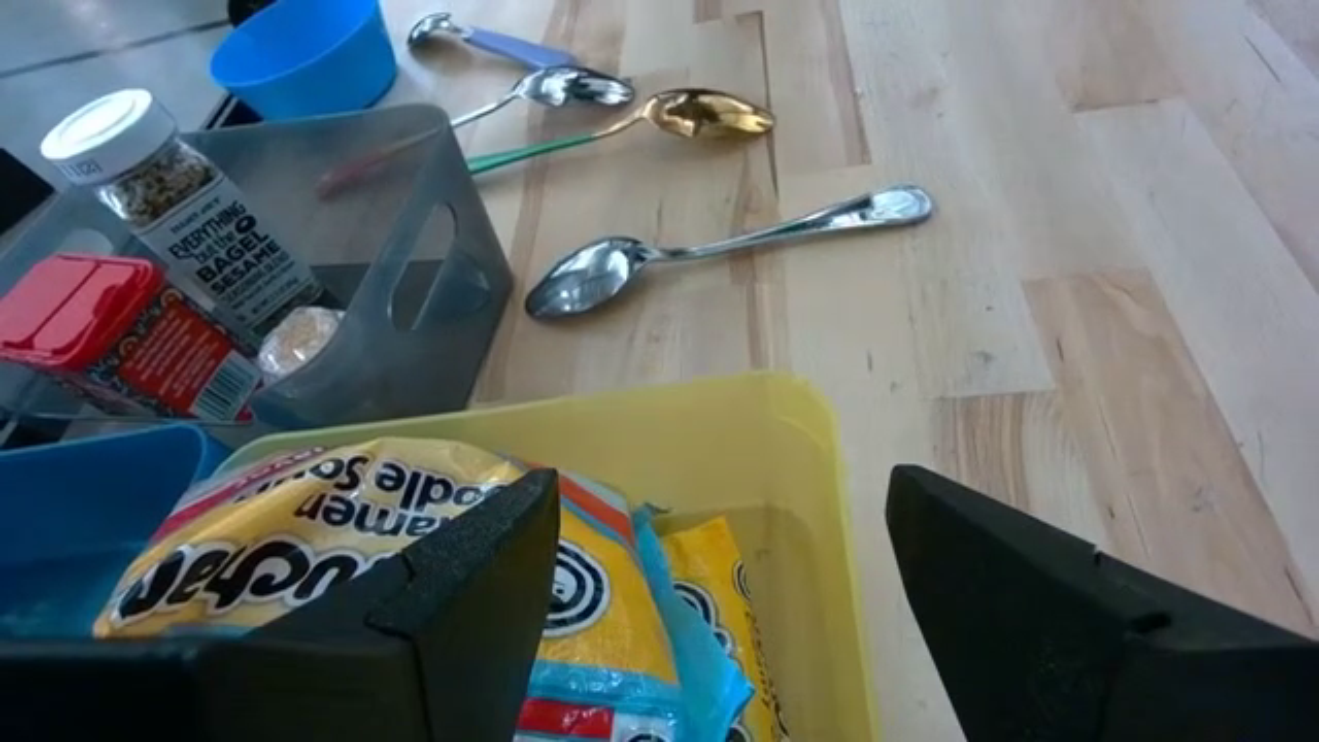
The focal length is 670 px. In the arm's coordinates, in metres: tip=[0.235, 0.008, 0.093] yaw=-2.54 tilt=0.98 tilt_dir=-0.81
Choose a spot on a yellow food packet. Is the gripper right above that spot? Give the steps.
Yellow food packet: pixel (707, 567)
Spot straight below the gripper: (786, 647)
Error right in the image ~ -0.018 m
Error up in the image ~ 0.016 m
Image right, in the arm's axes = (cos(yaw), sin(yaw)) = (cos(-2.54), sin(-2.54)) = (-0.824, -0.566)
Image up, in the arm's axes = (-sin(yaw), cos(yaw)) = (0.566, -0.824)
Move = error right * image right + error up * image up = -0.018 * (-0.824, -0.566) + 0.016 * (0.566, -0.824) = (0.024, -0.003) m
Target = tip + move = (0.235, 0.008) + (0.024, -0.003) = (0.259, 0.005) m
Length of the move = sqrt(0.024**2 + (-0.003)**2) = 0.024 m
Lined up (within 0.02 m)? 0.024 >= 0.02, so no
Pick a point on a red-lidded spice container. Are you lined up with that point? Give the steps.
Red-lidded spice container: pixel (104, 326)
Spot straight below the gripper: (786, 647)
Error right in the image ~ -0.216 m
Error up in the image ~ 0.099 m
Image right, in the arm's axes = (cos(yaw), sin(yaw)) = (cos(-2.54), sin(-2.54)) = (-0.824, -0.566)
Image up, in the arm's axes = (-sin(yaw), cos(yaw)) = (0.566, -0.824)
Move = error right * image right + error up * image up = -0.216 * (-0.824, -0.566) + 0.099 * (0.566, -0.824) = (0.234, 0.041) m
Target = tip + move = (0.235, 0.008) + (0.234, 0.041) = (0.469, 0.049) m
Length of the move = sqrt(0.234**2 + 0.041**2) = 0.238 m
Lined up (within 0.02 m)? 0.238 >= 0.02, so no
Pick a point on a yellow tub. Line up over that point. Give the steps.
Yellow tub: pixel (712, 446)
Spot straight below the gripper: (786, 647)
Error right in the image ~ -0.013 m
Error up in the image ~ 0.049 m
Image right, in the arm's axes = (cos(yaw), sin(yaw)) = (cos(-2.54), sin(-2.54)) = (-0.824, -0.566)
Image up, in the arm's axes = (-sin(yaw), cos(yaw)) = (0.566, -0.824)
Move = error right * image right + error up * image up = -0.013 * (-0.824, -0.566) + 0.049 * (0.566, -0.824) = (0.038, -0.033) m
Target = tip + move = (0.235, 0.008) + (0.038, -0.033) = (0.273, -0.025) m
Length of the move = sqrt(0.038**2 + (-0.033)**2) = 0.050 m
Already lined up (within 0.02 m)? 0.050 >= 0.02, so no
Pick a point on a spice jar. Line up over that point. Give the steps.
Spice jar: pixel (116, 151)
Spot straight below the gripper: (786, 647)
Error right in the image ~ -0.213 m
Error up in the image ~ 0.157 m
Image right, in the arm's axes = (cos(yaw), sin(yaw)) = (cos(-2.54), sin(-2.54)) = (-0.824, -0.566)
Image up, in the arm's axes = (-sin(yaw), cos(yaw)) = (0.566, -0.824)
Move = error right * image right + error up * image up = -0.213 * (-0.824, -0.566) + 0.157 * (0.566, -0.824) = (0.264, -0.009) m
Target = tip + move = (0.235, 0.008) + (0.264, -0.009) = (0.499, -0.001) m
Length of the move = sqrt(0.264**2 + (-0.009)**2) = 0.264 m
Already lined up (within 0.02 m)? 0.264 >= 0.02, so no
